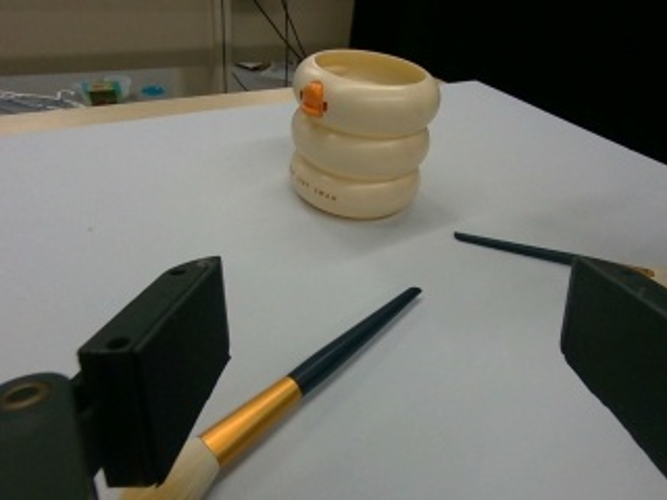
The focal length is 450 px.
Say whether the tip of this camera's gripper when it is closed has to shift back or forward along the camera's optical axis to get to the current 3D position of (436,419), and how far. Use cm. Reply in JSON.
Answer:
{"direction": "forward", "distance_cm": 9.6}

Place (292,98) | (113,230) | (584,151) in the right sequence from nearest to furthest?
(113,230)
(584,151)
(292,98)

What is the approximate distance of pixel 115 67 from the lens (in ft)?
4.837

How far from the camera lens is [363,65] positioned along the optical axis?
34.6 cm

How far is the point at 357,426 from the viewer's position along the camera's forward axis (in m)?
0.202

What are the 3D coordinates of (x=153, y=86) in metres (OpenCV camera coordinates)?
(-0.691, -0.632, 1.772)

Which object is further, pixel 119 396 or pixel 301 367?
pixel 301 367

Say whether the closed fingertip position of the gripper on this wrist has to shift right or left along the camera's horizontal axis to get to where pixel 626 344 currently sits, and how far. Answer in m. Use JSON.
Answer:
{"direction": "right", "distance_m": 0.035}

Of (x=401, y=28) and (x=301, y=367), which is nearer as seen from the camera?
(x=301, y=367)

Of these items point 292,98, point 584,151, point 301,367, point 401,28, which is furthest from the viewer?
point 401,28

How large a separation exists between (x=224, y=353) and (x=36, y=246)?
236 millimetres

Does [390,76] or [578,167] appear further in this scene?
[578,167]

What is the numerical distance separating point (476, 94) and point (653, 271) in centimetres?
38.7

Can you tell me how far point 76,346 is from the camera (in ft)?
0.724

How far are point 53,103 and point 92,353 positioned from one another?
2.362 metres

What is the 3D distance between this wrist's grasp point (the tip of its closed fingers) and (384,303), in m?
0.159

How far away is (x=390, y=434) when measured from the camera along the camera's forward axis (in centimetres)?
20.0

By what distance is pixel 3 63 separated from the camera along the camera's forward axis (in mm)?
1368

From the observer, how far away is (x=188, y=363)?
81mm

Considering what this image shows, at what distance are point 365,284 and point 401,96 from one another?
0.391ft

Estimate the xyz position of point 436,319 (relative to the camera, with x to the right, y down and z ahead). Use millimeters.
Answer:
(61, 41, 261)

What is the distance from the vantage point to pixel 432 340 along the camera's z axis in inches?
9.73

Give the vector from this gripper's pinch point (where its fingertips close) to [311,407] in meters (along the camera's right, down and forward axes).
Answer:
(-0.027, 0.066, 0.095)

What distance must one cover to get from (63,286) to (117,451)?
0.215m

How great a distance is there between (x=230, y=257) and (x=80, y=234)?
0.311 feet

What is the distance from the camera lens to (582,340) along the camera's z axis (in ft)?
0.291

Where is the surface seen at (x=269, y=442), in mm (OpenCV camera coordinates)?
(-26, 81, 192)
